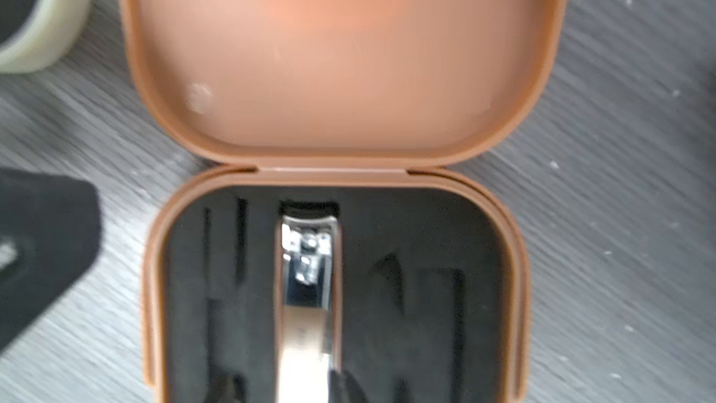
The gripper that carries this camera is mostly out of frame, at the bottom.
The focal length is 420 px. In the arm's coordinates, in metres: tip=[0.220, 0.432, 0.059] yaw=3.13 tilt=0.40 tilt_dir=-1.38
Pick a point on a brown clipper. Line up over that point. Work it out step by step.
Brown clipper: pixel (305, 326)
Going straight down, the gripper lands at: (306, 345)
Offset right in the picture ≈ 0.000 m
Offset up in the picture ≈ 0.005 m
Picture right, in the arm's axes = (cos(yaw), sin(yaw)) = (cos(3.13), sin(3.13)) = (-1.000, 0.012)
Picture up, in the arm's axes = (-sin(yaw), cos(yaw)) = (-0.012, -1.000)
Move = offset right × picture right + offset up × picture up = 0.000 × (-1.000, 0.012) + 0.005 × (-0.012, -1.000) = (0.000, -0.005) m
Goal = tip + move = (0.220, 0.432) + (0.000, -0.005) = (0.220, 0.427) m
Length of the move = √(0.000² + (-0.005)²) = 0.005 m
Already lined up (within 0.02 m)? 0.005 < 0.02, so yes
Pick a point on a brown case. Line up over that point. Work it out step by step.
Brown case: pixel (512, 294)
Going straight down, the gripper lands at: (306, 345)
Offset right in the picture ≈ 0.054 m
Offset up in the picture ≈ 0.015 m
Picture right, in the arm's axes = (cos(yaw), sin(yaw)) = (cos(3.13), sin(3.13)) = (-1.000, 0.012)
Picture up, in the arm's axes = (-sin(yaw), cos(yaw)) = (-0.012, -1.000)
Move = offset right × picture right + offset up × picture up = 0.054 × (-1.000, 0.012) + 0.015 × (-0.012, -1.000) = (-0.054, -0.014) m
Goal = tip + move = (0.220, 0.432) + (-0.054, -0.014) = (0.166, 0.418) m
Length of the move = √((-0.054)² + (-0.014)²) = 0.056 m
Already lined up (within 0.02 m)? 0.056 ≥ 0.02, so no
